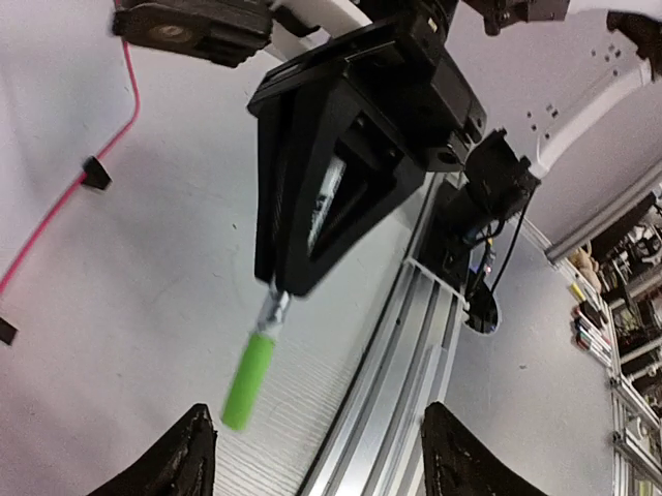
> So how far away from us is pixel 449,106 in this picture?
116 millimetres.
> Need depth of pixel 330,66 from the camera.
120 millimetres.
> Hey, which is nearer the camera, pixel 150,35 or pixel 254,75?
Pixel 150,35.
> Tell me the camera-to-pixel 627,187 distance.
471 millimetres.
